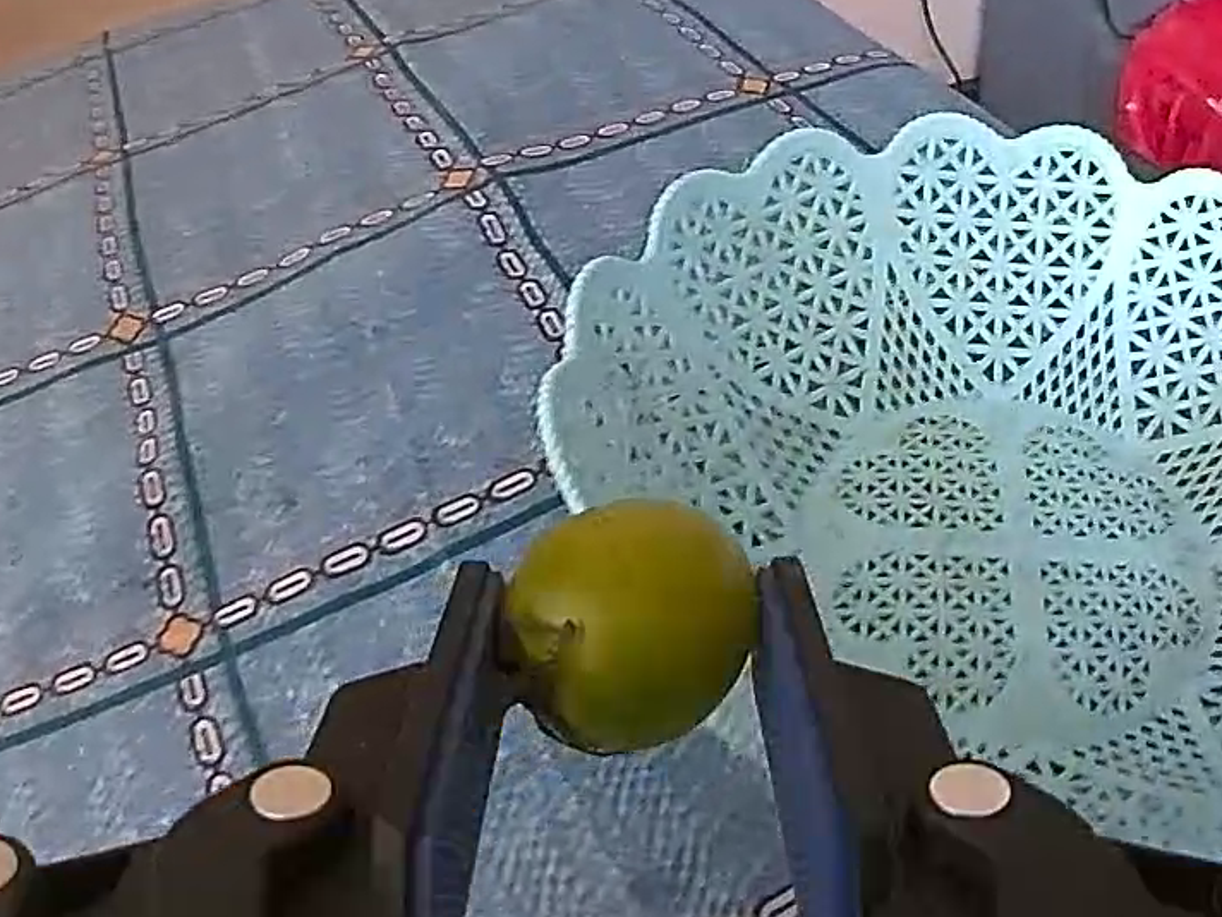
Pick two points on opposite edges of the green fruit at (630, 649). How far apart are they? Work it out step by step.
True span ≈ 2.8 cm
Edges: (630, 502), (630, 753)
Span in pixels = 753 - 502 = 251 px
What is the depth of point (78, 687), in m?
0.23
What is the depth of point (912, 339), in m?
0.28
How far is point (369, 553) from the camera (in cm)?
25.7
